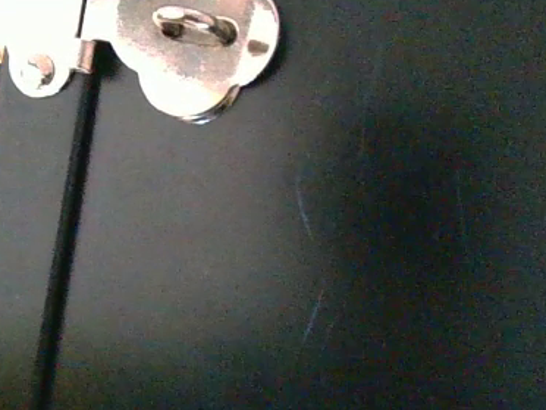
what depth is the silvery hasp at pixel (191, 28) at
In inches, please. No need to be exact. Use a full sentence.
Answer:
Along the camera's viewing axis, the silvery hasp at pixel (191, 28) is 3 inches out.
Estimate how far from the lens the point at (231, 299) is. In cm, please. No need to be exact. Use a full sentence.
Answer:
The camera is separated from the point at (231, 299) by 8 centimetres.
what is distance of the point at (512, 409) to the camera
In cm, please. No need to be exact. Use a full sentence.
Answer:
The depth of the point at (512, 409) is 7 centimetres.
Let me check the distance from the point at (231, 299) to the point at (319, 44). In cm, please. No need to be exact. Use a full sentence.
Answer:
The segment joining the point at (231, 299) and the point at (319, 44) has a length of 4 centimetres.
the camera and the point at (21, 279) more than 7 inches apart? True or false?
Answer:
False
